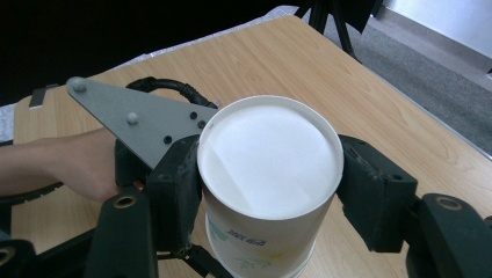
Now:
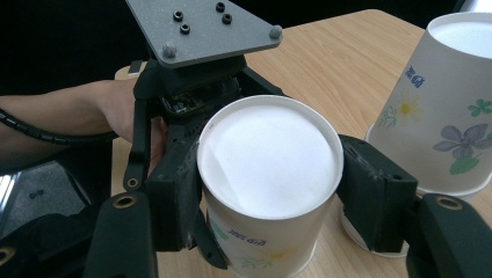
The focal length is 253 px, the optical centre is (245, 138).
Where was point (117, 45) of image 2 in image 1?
[31, 38]
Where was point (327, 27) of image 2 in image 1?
[244, 38]
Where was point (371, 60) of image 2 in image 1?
[279, 82]
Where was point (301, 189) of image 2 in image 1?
moved
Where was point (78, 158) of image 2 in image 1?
out of view
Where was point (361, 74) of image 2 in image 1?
hidden
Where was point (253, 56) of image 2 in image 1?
hidden
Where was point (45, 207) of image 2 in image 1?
out of view
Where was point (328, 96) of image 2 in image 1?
hidden
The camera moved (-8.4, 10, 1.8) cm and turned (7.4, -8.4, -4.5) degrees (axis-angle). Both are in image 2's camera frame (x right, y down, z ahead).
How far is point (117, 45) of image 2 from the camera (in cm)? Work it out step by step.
Same point in image 1: (31, 38)
Lens distortion: small
With the camera's turn undone = (31, 38) rotated by (-7.4, 8.4, 4.5) degrees = (101, 69)
Parallax in y = 69 - 45 = 24 px
Pixels from centre = 69 - 138 = -69 px
Depth = (focal length · move down - pixels from centre · move ahead) / parallax = (253 · 10 - (-69) · 1.8) / 24 = (2530 - (-124.2)) / 24 = 2654.2 / 24 = 110.6 cm
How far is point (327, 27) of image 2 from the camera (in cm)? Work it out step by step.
Same point in image 1: (244, 38)
Lens distortion: small
With the camera's turn undone = (244, 38) rotated by (-7.4, 8.4, 4.5) degrees = (287, 75)
Parallax in y = 75 - 27 = 48 px
Pixels from centre = 75 - 138 = -63 px
Depth = (focal length · move down - pixels from centre · move ahead) / parallax = (253 · 10 - (-63) · 1.8) / 48 = (2530 - (-113.4)) / 48 = 2643.4 / 48 = 55.1 cm
